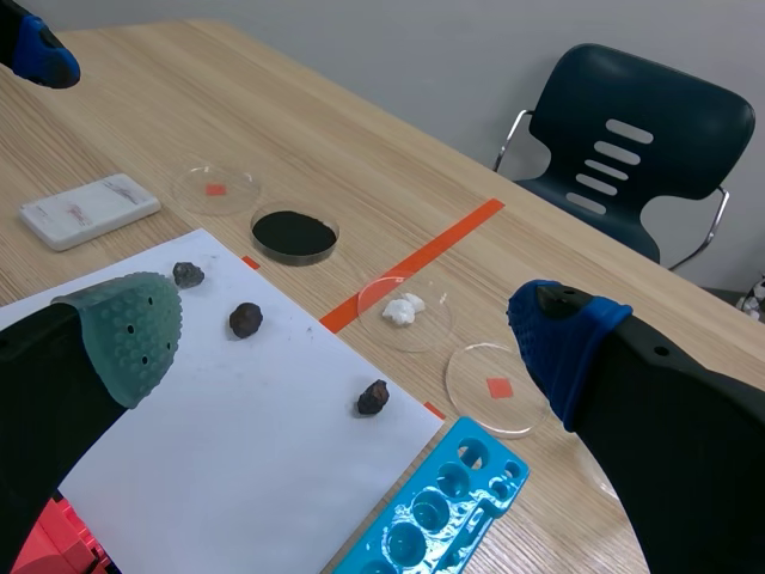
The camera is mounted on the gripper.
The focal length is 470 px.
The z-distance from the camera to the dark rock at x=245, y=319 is 14.8in.
